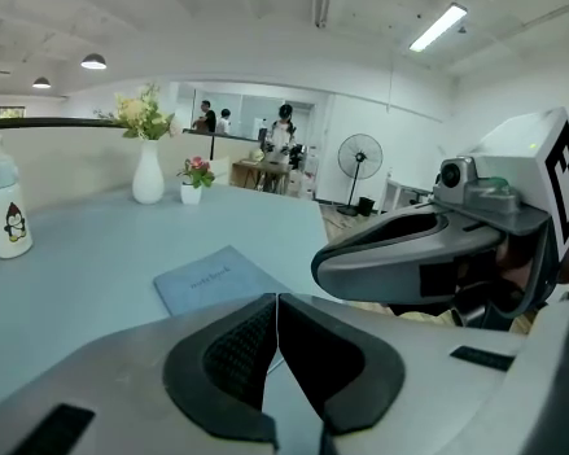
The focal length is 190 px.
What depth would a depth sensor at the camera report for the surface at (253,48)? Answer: ~2.7 metres
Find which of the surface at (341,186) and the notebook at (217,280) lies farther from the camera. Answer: The surface at (341,186)
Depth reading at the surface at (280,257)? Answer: ~0.4 metres
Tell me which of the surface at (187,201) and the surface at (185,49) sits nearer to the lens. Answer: The surface at (187,201)
